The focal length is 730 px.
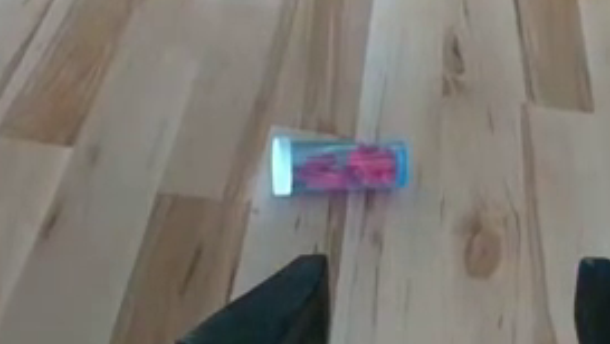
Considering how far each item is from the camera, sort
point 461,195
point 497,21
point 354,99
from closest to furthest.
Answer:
1. point 461,195
2. point 354,99
3. point 497,21

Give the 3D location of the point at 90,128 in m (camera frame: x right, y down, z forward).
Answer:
(-0.103, -0.022, 0.372)

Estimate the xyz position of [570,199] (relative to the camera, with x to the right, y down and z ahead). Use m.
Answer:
(0.137, 0.014, 0.360)

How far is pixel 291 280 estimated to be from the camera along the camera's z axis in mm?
96

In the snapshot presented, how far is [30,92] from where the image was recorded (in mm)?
384

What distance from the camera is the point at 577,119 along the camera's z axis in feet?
1.291

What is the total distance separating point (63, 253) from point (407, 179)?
159 millimetres

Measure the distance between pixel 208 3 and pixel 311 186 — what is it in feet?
0.493

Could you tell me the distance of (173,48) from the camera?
409mm

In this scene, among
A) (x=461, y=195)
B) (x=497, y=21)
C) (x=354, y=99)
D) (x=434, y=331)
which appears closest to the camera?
(x=434, y=331)

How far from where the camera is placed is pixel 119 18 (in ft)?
1.380

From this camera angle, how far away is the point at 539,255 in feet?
1.111

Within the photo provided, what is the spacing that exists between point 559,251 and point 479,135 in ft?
0.256

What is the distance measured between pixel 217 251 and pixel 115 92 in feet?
0.360

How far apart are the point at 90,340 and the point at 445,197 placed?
0.569ft

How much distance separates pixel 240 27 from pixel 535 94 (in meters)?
0.173

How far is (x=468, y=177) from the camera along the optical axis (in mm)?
365

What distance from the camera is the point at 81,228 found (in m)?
0.339

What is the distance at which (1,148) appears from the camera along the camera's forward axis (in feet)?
1.191

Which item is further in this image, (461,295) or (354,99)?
(354,99)

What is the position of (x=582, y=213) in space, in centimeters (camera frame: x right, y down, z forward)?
(14.2, 2.1, 35.5)

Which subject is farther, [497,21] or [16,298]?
[497,21]

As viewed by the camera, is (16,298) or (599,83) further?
(599,83)
